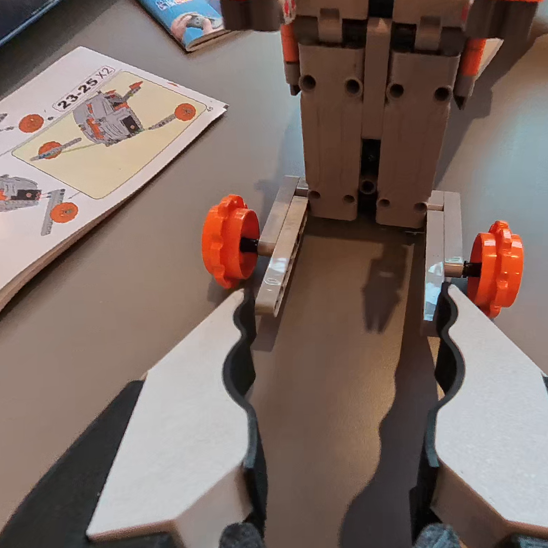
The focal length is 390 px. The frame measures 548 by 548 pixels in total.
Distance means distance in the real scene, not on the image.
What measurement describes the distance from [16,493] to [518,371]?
0.18 metres

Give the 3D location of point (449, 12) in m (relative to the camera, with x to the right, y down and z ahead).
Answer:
(0.054, -0.077, 0.118)

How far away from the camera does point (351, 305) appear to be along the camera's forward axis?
17.6 cm

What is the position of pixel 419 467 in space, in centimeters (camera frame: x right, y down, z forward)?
(5.6, 7.4, 13.2)

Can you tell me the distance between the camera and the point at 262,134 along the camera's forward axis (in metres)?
0.25

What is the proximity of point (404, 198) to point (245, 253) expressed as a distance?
0.07 metres

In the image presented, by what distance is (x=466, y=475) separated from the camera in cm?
5.9

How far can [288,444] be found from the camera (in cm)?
14.8

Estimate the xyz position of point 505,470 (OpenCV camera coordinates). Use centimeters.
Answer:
(4.1, 3.5, 5.8)

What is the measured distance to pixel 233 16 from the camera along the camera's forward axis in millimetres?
114

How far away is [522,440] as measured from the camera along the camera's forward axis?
0.06 m

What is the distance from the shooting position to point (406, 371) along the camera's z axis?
154mm

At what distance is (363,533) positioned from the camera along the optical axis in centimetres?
12.5

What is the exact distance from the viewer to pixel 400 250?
0.614ft
